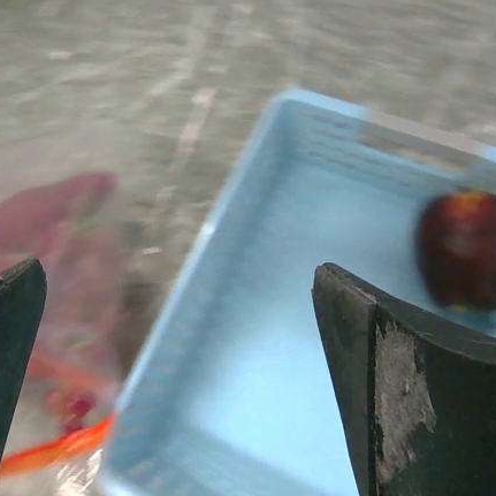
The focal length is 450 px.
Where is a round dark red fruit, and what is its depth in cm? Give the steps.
Location: (472, 234)
Opposite edges: (463, 308), (480, 192)
Apparent size = √((480 − 463)² + (308 − 192)²) = 117 px
Physical size ≈ 7.8 cm
Distance from the camera = focal length × physical size / apparent size = 450 × 7.8 / 117 = 30.0 cm
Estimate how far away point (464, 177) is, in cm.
31.5
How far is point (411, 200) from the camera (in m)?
0.37
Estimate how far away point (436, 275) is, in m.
0.30
